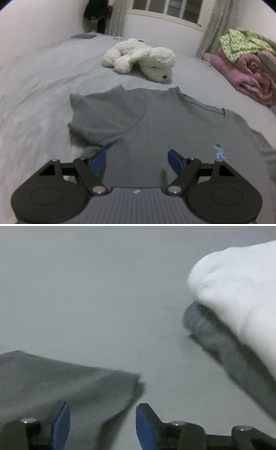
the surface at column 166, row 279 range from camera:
39.7 cm
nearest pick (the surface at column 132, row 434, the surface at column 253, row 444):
the surface at column 253, row 444
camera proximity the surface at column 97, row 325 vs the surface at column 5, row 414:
the surface at column 5, row 414
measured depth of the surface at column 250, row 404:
22.4 cm
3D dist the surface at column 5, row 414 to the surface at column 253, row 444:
21.5 cm
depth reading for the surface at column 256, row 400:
22.5 cm
